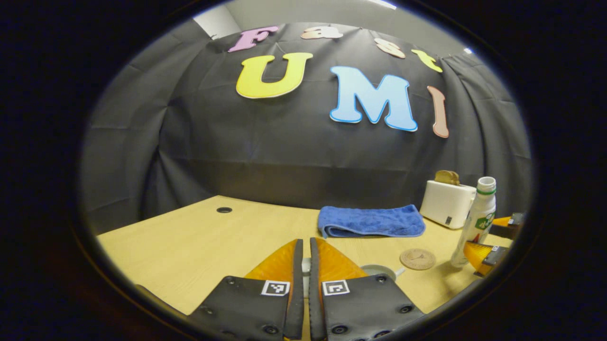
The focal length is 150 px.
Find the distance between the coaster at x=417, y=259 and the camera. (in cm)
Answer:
It's 22.9 centimetres away.
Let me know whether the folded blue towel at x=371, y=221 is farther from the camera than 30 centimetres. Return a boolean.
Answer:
True
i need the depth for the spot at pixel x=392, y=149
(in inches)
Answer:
Looks like 24.0 inches.
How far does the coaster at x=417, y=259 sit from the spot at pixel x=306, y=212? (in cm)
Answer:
They're about 47.7 centimetres apart.
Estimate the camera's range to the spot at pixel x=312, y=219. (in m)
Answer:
Looks like 0.552 metres.
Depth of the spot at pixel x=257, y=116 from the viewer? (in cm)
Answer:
64.0 centimetres.
